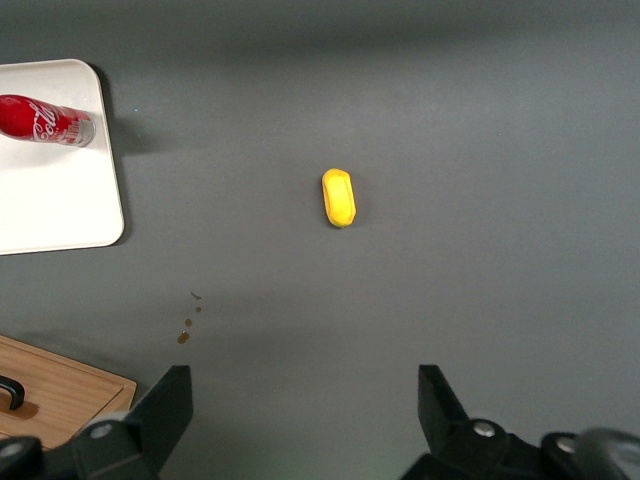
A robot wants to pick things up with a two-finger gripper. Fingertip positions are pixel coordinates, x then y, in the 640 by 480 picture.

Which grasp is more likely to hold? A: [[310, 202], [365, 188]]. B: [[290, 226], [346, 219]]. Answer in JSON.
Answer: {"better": "A", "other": "finger_hits_object"}

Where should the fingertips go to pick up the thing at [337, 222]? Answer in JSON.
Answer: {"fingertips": [[317, 200], [358, 193]]}

